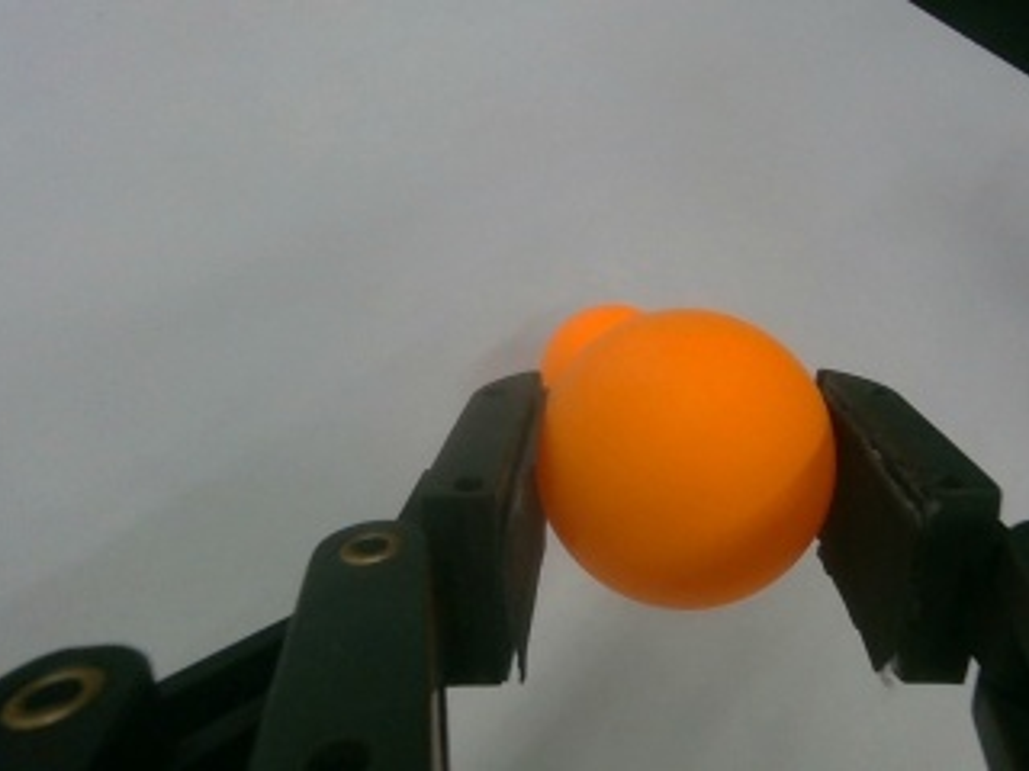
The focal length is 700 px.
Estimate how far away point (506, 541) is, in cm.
7.7
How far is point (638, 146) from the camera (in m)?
0.288
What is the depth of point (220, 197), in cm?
21.9
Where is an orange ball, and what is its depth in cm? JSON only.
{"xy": [689, 457], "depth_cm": 7.3}
